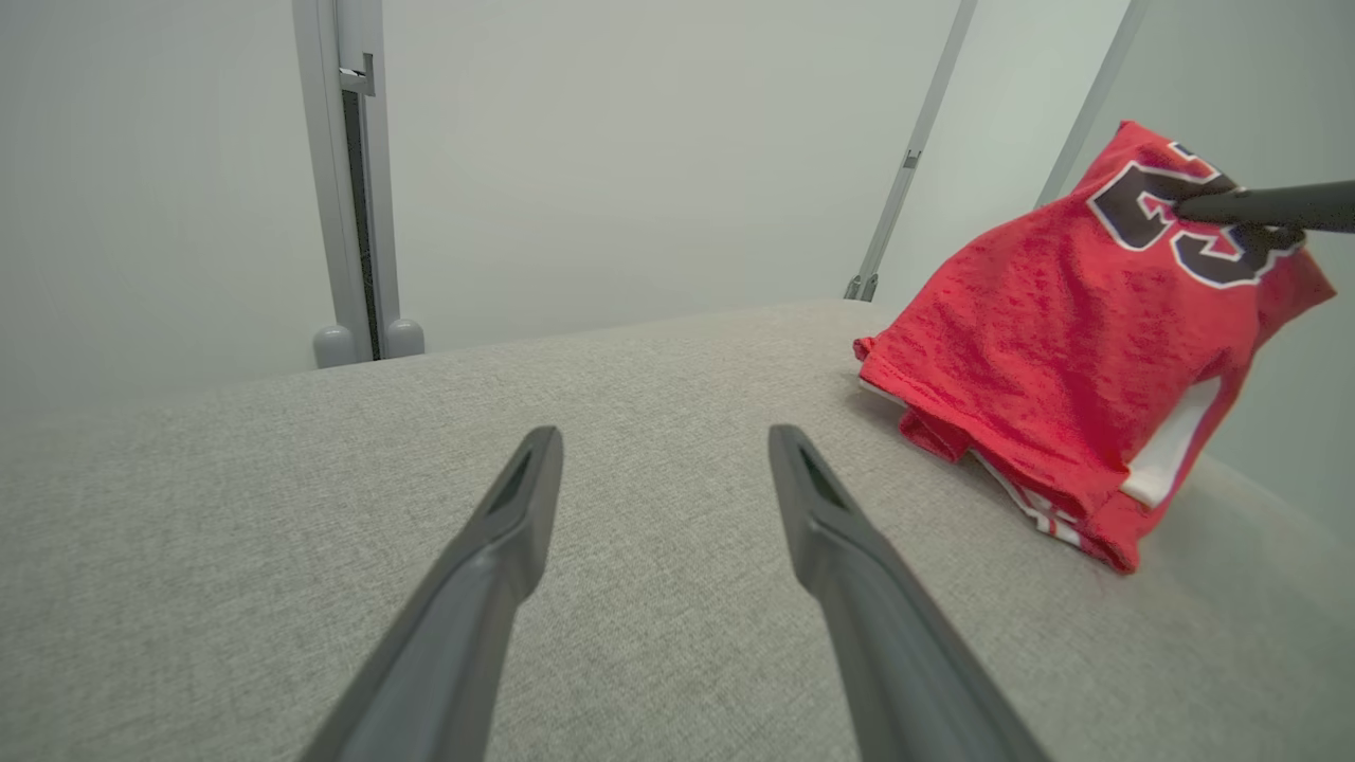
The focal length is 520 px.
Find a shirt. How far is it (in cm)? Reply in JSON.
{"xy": [1058, 361], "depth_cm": 26.7}
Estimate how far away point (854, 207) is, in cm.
104.7
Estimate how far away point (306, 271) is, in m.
0.531
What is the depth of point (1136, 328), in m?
0.248
